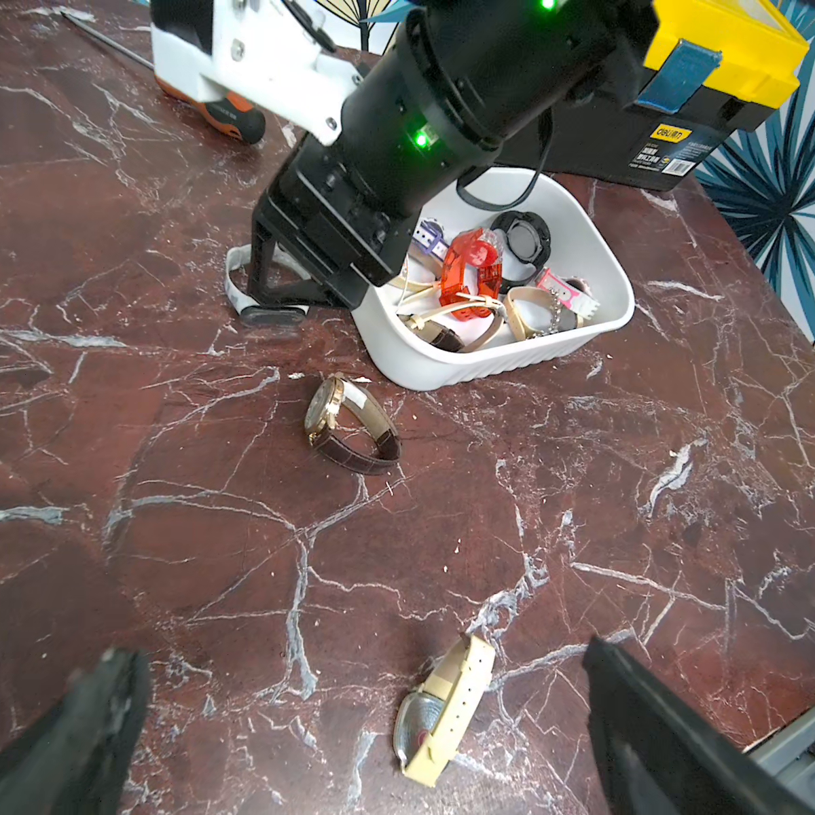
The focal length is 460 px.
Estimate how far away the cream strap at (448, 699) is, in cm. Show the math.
Actual size ≈ 7.6 cm
Edges: (411, 778), (478, 637)
Size in pixels = √((478 - 411)² + (778 - 637)²) = 156 px
Distance = focal length × actual size / size in pixels = 460 × 7.6 / 156 = 22.4 cm
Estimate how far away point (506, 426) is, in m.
0.37
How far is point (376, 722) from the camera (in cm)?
25.0
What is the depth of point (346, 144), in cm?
20.3
